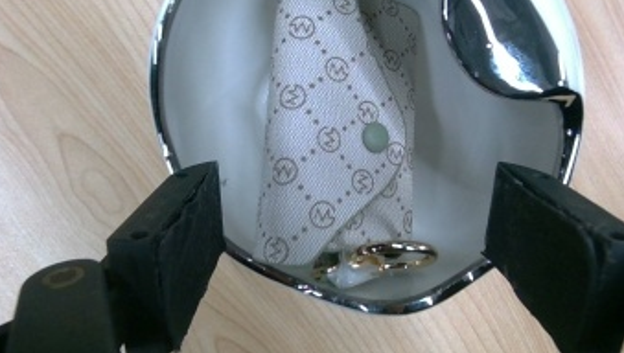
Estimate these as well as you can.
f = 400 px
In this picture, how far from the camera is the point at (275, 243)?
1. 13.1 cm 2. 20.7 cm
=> 1
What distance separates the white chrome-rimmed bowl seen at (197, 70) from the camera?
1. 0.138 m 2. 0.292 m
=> 1
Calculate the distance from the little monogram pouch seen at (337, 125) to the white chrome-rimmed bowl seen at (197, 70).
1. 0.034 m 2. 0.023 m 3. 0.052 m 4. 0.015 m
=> 3
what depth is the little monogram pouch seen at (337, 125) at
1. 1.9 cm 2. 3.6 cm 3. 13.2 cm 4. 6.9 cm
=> 3
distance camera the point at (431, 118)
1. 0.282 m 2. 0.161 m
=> 2
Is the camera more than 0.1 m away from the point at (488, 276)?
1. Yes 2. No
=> 1
